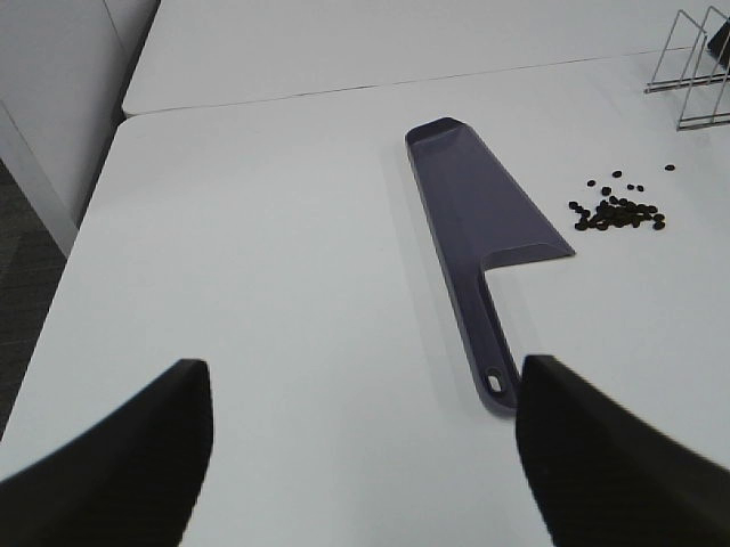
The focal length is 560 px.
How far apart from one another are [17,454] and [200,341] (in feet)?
0.454

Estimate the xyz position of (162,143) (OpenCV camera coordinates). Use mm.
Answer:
(-217, -115, 614)

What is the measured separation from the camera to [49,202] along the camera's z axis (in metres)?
0.516

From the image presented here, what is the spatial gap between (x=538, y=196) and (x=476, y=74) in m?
0.213

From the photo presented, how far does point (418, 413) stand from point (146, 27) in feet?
2.455

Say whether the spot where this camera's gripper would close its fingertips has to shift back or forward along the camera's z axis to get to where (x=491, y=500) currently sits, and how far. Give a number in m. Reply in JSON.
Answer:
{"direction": "forward", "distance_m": 0.226}

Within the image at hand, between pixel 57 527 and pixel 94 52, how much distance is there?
712 millimetres

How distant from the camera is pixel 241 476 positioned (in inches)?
14.44

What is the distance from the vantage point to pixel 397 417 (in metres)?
0.387

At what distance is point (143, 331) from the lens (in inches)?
17.68

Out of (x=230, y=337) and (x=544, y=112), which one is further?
(x=544, y=112)

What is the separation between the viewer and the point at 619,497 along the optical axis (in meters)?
0.080

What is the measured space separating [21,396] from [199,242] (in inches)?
7.09

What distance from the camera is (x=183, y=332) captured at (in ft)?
1.463

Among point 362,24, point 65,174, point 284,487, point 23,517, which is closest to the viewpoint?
point 23,517

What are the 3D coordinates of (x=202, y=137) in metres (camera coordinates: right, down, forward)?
(-0.175, -0.122, 0.616)

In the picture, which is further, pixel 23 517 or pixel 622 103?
pixel 622 103

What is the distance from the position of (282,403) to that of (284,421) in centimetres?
1.3

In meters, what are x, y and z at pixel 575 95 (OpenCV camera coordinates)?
(0.235, -0.170, 0.627)

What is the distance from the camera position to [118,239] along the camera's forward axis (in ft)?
1.701

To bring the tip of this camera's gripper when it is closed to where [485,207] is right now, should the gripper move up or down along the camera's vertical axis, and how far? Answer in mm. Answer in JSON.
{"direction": "up", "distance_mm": 69}

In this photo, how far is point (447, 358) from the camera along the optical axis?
41.7 cm

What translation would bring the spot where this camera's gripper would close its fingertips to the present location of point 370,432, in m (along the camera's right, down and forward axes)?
(0.005, 0.093, 0.261)

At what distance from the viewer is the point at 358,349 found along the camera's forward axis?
0.427 metres

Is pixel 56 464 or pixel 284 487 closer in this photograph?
pixel 56 464

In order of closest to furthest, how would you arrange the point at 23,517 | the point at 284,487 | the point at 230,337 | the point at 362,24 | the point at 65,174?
the point at 23,517, the point at 284,487, the point at 230,337, the point at 65,174, the point at 362,24

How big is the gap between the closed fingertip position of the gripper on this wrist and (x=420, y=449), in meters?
0.272
